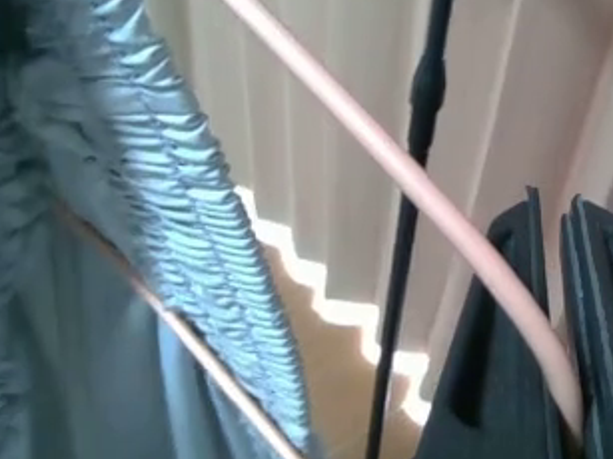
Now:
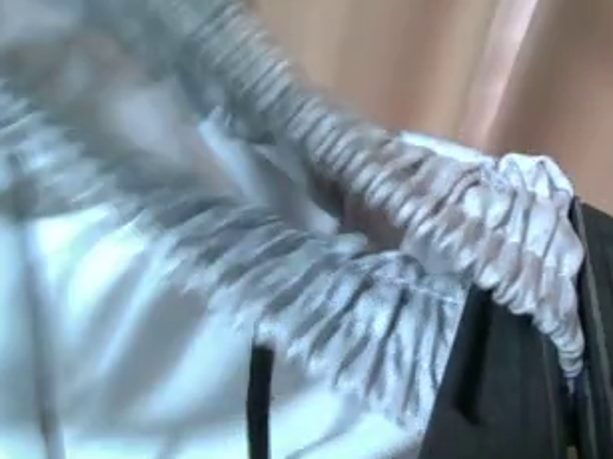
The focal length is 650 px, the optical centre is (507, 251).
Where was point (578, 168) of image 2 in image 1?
out of view
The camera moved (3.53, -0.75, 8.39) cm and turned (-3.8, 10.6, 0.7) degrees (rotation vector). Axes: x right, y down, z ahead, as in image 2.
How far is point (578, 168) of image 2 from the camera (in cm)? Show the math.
Same point in image 1: out of view, so can't triangulate
Estimated depth ~ 70.1 cm
